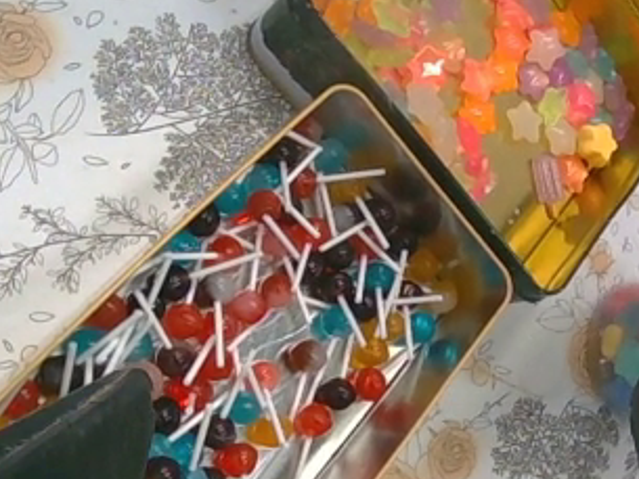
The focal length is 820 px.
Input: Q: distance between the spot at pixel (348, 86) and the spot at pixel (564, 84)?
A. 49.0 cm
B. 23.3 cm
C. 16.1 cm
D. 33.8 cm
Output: C.
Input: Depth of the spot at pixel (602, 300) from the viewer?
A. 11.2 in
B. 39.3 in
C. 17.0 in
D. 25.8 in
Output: C.
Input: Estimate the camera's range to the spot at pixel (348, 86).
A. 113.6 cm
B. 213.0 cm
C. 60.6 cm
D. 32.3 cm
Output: D.
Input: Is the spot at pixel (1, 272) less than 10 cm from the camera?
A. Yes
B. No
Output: B.
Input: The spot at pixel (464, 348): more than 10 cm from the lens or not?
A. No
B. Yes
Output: B.
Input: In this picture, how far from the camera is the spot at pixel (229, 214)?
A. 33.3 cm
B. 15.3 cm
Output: A.
